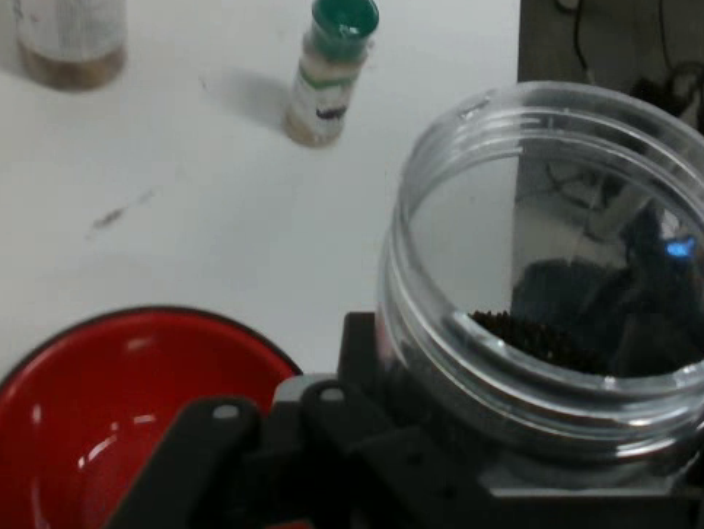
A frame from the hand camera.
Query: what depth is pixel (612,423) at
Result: About 5.3in.
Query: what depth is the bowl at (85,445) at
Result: About 16.8in.
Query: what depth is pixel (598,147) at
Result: About 7.2in.
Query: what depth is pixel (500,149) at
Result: About 7.2in.
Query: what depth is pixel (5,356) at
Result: About 17.9in.
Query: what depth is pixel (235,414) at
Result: About 5.5in.
